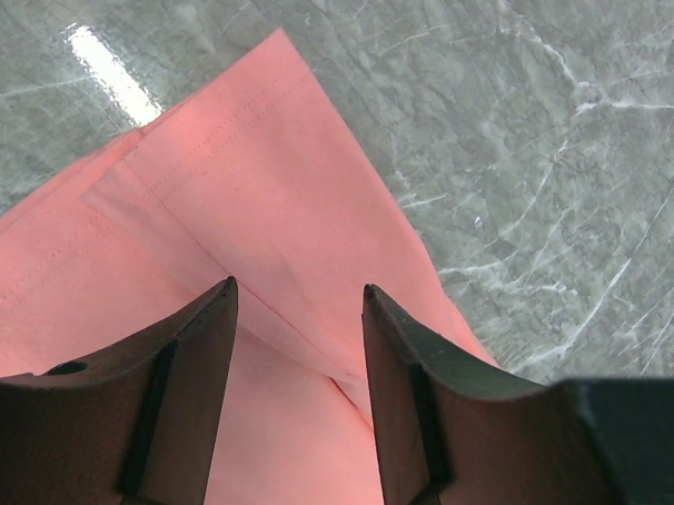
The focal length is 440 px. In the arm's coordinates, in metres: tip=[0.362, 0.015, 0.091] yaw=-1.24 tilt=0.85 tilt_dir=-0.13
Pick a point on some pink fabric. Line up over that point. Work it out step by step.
Pink fabric: at (249, 182)
Going straight down, the gripper lands at: (237, 255)
Offset right in the picture ≈ 0.006 m
Offset up in the picture ≈ 0.036 m
Picture right, in the arm's axes = (cos(yaw), sin(yaw)) = (cos(-1.24), sin(-1.24)) = (0.325, -0.946)
Picture up, in the arm's axes = (-sin(yaw), cos(yaw)) = (0.946, 0.325)
Move = offset right · picture right + offset up · picture up = 0.006 · (0.325, -0.946) + 0.036 · (0.946, 0.325) = (0.036, 0.006) m
Goal = tip + move = (0.362, 0.015) + (0.036, 0.006) = (0.398, 0.021) m
Length of the move = √(0.036² + 0.006²) = 0.036 m
Lined up to begin with (within 0.02 m)? 0.036 ≥ 0.02, so no
